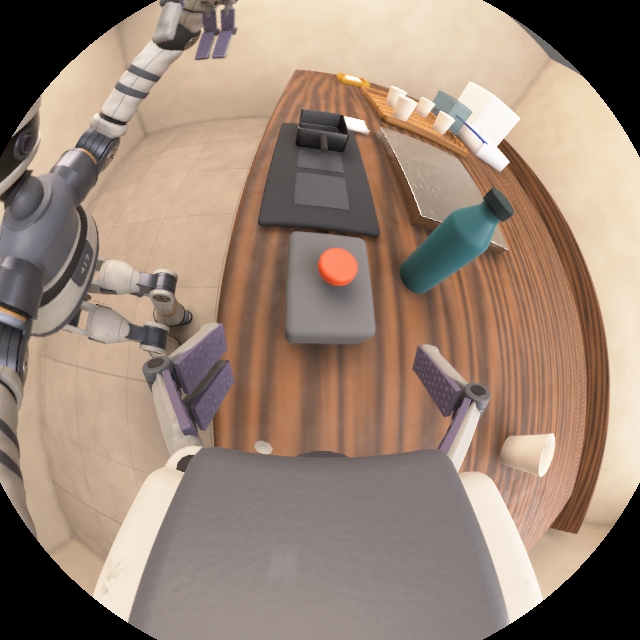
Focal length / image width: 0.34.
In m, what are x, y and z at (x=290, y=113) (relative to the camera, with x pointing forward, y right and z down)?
(0.403, -0.082, -0.575)

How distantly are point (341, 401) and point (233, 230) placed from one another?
0.266 m

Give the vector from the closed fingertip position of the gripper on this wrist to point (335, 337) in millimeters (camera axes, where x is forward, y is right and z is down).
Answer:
(75, 14, -7)

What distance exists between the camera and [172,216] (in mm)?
1059

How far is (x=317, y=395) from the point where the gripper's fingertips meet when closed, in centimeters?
11.5

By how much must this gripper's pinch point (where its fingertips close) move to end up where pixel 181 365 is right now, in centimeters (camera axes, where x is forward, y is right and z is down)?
(-5.0, -6.2, -0.3)

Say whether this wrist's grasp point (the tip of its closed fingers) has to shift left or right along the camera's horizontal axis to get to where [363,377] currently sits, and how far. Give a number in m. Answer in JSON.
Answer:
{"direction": "right", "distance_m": 0.050}

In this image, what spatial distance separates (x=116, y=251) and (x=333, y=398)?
1.616m

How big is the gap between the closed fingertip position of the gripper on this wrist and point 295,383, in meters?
0.111

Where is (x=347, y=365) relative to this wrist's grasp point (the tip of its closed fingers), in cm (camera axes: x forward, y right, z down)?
(11.3, 3.1, 2.9)

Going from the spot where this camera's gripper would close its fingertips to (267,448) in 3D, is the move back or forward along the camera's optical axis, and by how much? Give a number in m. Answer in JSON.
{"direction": "back", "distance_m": 0.108}

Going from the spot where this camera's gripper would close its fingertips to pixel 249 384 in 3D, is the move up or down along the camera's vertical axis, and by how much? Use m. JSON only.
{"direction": "down", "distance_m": 0.047}

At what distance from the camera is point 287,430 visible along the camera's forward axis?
0.212 m

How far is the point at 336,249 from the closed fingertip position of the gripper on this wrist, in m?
0.108

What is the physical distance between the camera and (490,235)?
0.157 metres

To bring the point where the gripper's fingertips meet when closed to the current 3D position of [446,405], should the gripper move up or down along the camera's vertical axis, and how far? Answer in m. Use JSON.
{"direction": "down", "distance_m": 0.018}

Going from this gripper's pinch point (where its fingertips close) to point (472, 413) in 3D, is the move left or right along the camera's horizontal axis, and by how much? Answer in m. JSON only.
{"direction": "right", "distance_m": 0.062}

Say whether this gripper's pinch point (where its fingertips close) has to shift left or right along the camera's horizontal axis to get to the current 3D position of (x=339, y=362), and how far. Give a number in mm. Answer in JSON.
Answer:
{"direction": "right", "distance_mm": 21}

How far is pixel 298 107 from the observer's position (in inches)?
16.74

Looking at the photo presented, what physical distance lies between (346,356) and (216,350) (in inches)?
6.38
